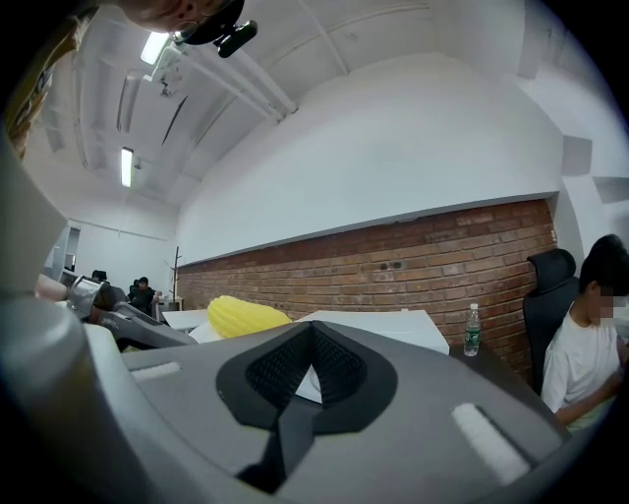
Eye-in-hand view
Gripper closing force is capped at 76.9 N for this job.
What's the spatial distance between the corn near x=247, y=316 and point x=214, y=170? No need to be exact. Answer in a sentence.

A string stretched from the corn near x=247, y=316 to point x=214, y=170 would measure 275 cm.

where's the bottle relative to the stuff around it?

The bottle is standing on the dark table surface, between a white box-like object and the person seated on the right.

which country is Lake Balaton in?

Lake Balaton is in Hungary.

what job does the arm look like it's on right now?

Probably handling the yellow corn-shaped item

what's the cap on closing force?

Closing force is capped at 76.9 N.

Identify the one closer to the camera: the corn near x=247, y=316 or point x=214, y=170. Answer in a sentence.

For the corn near x=247, y=316 versus point x=214, y=170, closer to the camera is the corn near x=247, y=316.

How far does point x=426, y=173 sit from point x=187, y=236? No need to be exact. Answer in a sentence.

The actual distance between point x=187, y=236 and point x=426, y=173 is close to 329 cm.

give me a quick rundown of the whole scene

Fisheye view over a grey gripper with black textured fingers, in a room with a white upper wall and red brick below. A yellow corn-shaped item and white box-like surfaces are just ahead, with a clear bottle to the right. Someone in a white t-shirt sits at the far right, and more people are in the background on the left.

